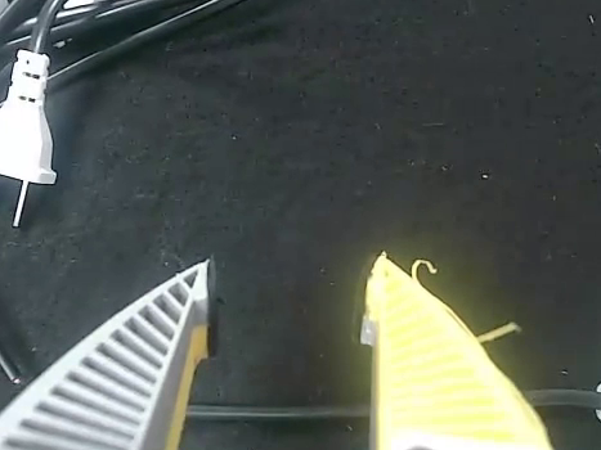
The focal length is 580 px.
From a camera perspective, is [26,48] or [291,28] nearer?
[26,48]

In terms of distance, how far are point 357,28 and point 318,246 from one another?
9.1 centimetres

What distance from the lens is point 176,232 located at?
18.9 centimetres

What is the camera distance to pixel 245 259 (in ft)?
0.621

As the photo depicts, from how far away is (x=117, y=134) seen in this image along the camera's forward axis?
0.197m

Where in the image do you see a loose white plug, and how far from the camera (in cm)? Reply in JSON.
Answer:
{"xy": [17, 143], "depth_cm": 17.2}

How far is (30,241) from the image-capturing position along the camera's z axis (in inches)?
7.12

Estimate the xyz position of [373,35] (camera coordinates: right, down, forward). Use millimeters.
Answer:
(29, -74, 227)

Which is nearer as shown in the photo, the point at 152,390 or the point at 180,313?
the point at 152,390

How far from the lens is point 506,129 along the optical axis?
0.220 m

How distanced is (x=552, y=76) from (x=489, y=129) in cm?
3.8

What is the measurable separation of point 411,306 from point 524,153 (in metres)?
0.121

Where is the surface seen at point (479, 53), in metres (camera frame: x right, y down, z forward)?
(0.070, -0.067, 0.230)

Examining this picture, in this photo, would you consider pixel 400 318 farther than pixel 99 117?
No

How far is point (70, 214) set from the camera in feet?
0.608

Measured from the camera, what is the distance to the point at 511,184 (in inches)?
8.35

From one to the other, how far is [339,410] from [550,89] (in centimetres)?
14.6

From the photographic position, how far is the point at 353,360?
183 mm
